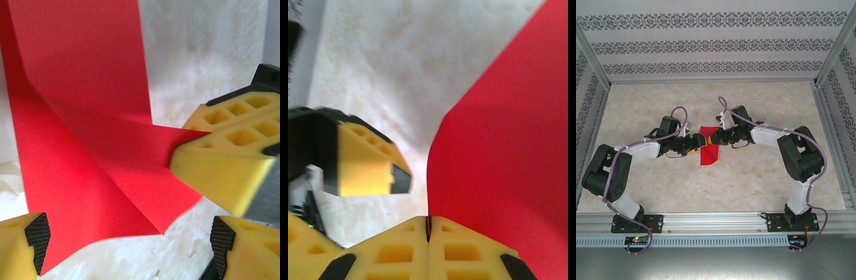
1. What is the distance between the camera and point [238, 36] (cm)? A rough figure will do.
Approximately 39 centimeters.
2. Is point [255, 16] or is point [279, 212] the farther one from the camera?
Farther: point [255, 16]
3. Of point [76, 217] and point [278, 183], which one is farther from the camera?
I'd go with point [76, 217].
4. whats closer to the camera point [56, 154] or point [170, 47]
That's point [56, 154].
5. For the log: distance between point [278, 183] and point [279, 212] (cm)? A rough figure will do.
About 2 centimeters apart.
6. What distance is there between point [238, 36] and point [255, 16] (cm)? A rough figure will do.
Roughly 12 centimeters.
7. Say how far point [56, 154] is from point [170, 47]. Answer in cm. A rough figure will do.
Around 16 centimeters.
